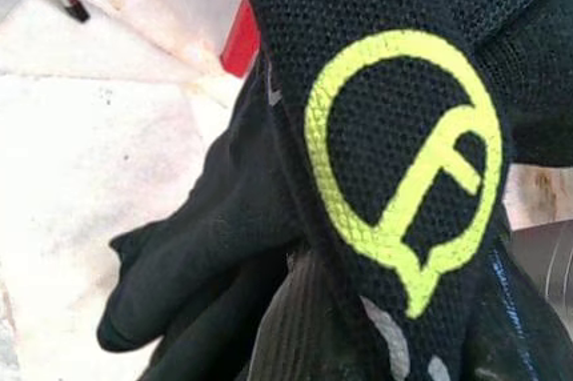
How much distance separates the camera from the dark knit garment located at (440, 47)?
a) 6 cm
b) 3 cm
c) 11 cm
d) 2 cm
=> a
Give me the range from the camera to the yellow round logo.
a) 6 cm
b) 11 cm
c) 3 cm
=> a
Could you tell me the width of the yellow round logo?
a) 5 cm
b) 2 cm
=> b
